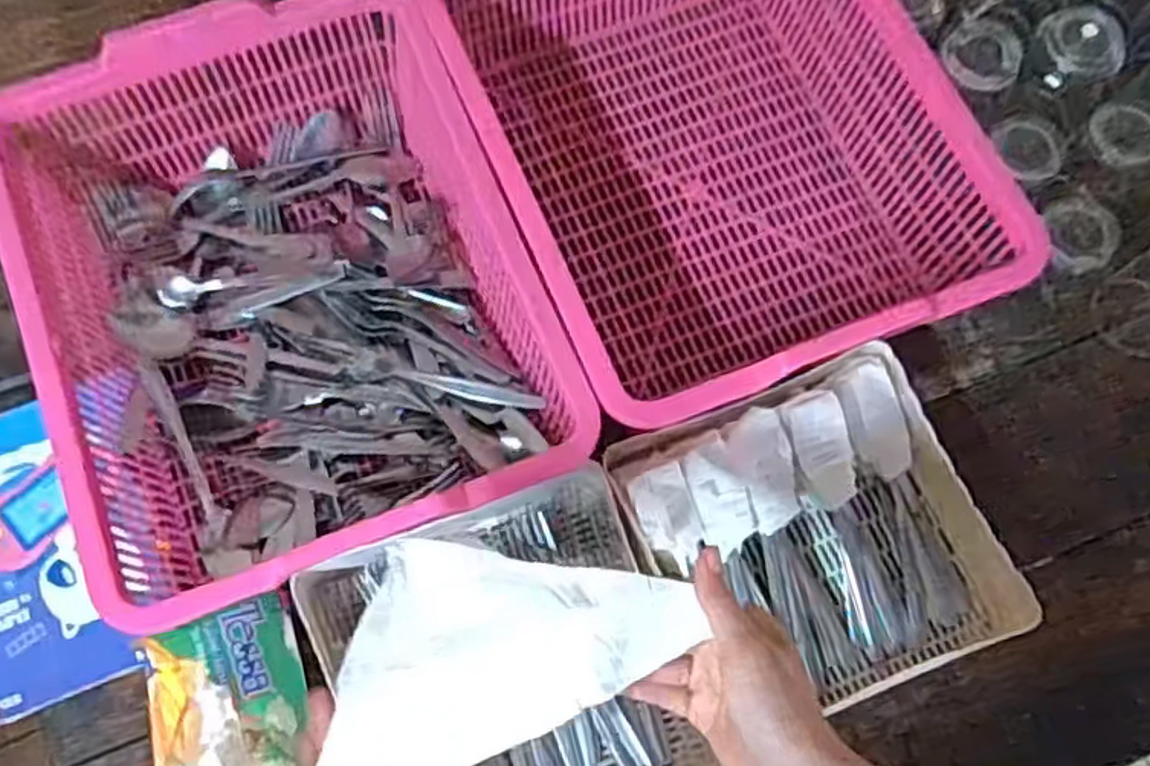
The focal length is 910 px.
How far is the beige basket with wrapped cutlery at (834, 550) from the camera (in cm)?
60.5
